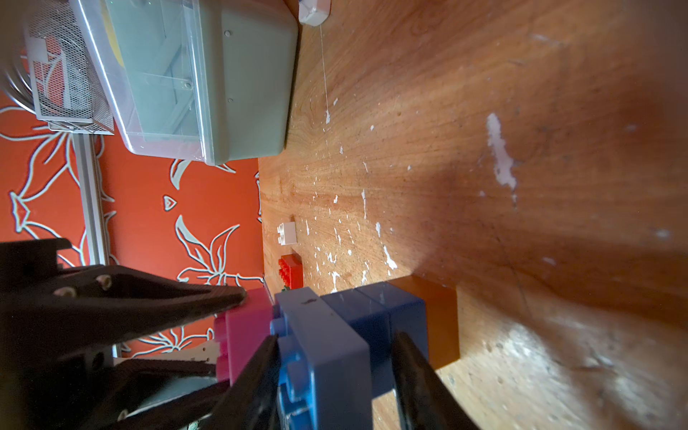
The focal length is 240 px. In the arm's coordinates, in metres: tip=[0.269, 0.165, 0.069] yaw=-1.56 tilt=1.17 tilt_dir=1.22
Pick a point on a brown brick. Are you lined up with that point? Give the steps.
Brown brick: at (441, 320)
Where the gripper would land if it went straight down: (410, 324)
Error right in the picture ≈ 0.004 m
Error up in the picture ≈ 0.002 m
Picture right, in the arm's axes = (cos(yaw), sin(yaw)) = (cos(-1.56), sin(-1.56)) = (0.011, -1.000)
Picture up, in the arm's axes = (-sin(yaw), cos(yaw)) = (1.000, 0.011)
Move = error right × picture right + error up × picture up = 0.004 × (0.011, -1.000) + 0.002 × (1.000, 0.011) = (0.002, -0.004) m
Target = tip + move = (0.269, 0.165) + (0.002, -0.004) = (0.271, 0.161) m
Length of the move = √(0.002² + (-0.004)²) = 0.004 m
Lined up (within 0.02 m)? 0.004 < 0.02, so yes
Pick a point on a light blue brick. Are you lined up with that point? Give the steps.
Light blue brick: at (324, 364)
Where the gripper would land if it went straight down: (410, 324)
Error right in the picture ≈ 0.020 m, after correcting for the viewing angle (in raw pixels, the point is left of the landing spot)
Error up in the picture ≈ 0.013 m, after correcting for the viewing angle (in raw pixels, the point is below the landing spot)
Picture right, in the arm's axes = (cos(yaw), sin(yaw)) = (cos(-1.56), sin(-1.56)) = (0.011, -1.000)
Picture up, in the arm's axes = (-sin(yaw), cos(yaw)) = (1.000, 0.011)
Move = error right × picture right + error up × picture up = 0.020 × (0.011, -1.000) + 0.013 × (1.000, 0.011) = (0.013, -0.020) m
Target = tip + move = (0.269, 0.165) + (0.013, -0.020) = (0.282, 0.145) m
Length of the move = √(0.013² + (-0.020)²) = 0.024 m
Lined up (within 0.02 m)? 0.024 ≥ 0.02, so no
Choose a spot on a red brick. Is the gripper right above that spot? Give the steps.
Red brick: at (292, 270)
Where the gripper would land if it went straight down: (410, 324)
Error right in the picture ≈ -0.259 m
Error up in the picture ≈ -0.066 m, after correcting for the viewing angle (in raw pixels, the point is above the landing spot)
Picture right, in the arm's axes = (cos(yaw), sin(yaw)) = (cos(-1.56), sin(-1.56)) = (0.011, -1.000)
Picture up, in the arm's axes = (-sin(yaw), cos(yaw)) = (1.000, 0.011)
Move = error right × picture right + error up × picture up = -0.259 × (0.011, -1.000) + (-0.066) × (1.000, 0.011) = (-0.069, 0.258) m
Target = tip + move = (0.269, 0.165) + (-0.069, 0.258) = (0.200, 0.423) m
Length of the move = √((-0.069)² + 0.258²) = 0.267 m
Lined up (within 0.02 m)? 0.267 ≥ 0.02, so no
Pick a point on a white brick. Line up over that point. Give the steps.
White brick: at (286, 233)
Where the gripper would land if it went straight down: (410, 324)
Error right in the picture ≈ -0.287 m
Error up in the picture ≈ -0.021 m, after correcting for the viewing angle (in raw pixels, the point is above the landing spot)
Picture right, in the arm's axes = (cos(yaw), sin(yaw)) = (cos(-1.56), sin(-1.56)) = (0.011, -1.000)
Picture up, in the arm's axes = (-sin(yaw), cos(yaw)) = (1.000, 0.011)
Move = error right × picture right + error up × picture up = -0.287 × (0.011, -1.000) + (-0.021) × (1.000, 0.011) = (-0.024, 0.287) m
Target = tip + move = (0.269, 0.165) + (-0.024, 0.287) = (0.245, 0.452) m
Length of the move = √((-0.024)² + 0.287²) = 0.288 m
Already lined up (within 0.02 m)? 0.288 ≥ 0.02, so no
